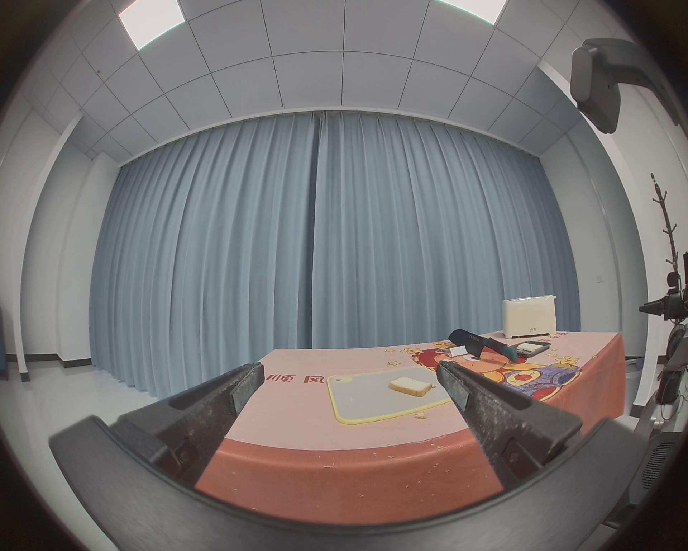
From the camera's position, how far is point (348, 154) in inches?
57.67

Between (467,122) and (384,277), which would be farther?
(467,122)

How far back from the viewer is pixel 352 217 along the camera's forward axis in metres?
1.359

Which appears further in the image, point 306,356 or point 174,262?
point 174,262

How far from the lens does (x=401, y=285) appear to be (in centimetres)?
128.3

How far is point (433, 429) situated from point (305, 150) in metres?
1.874

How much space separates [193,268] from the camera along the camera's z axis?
1.263 m

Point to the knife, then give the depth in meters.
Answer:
(482, 343), 0.448 meters

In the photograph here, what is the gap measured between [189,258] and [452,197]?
2.306 metres

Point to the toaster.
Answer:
[528, 315]

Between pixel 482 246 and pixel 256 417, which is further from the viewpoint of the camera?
pixel 482 246

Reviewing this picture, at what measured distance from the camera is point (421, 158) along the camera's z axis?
149.8 cm

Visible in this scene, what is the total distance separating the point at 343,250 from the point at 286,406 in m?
1.097

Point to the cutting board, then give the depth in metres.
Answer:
(358, 403), 0.292 metres

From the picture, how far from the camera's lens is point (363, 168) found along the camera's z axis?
144.3 centimetres

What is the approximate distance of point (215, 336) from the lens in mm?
1202

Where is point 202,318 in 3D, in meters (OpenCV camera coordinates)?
(-1.068, 0.327, 1.194)

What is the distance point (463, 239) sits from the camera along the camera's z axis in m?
1.376

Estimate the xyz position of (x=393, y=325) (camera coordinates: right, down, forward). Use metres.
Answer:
(0.344, 0.344, 1.241)

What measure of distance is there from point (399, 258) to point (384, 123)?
1.473 m
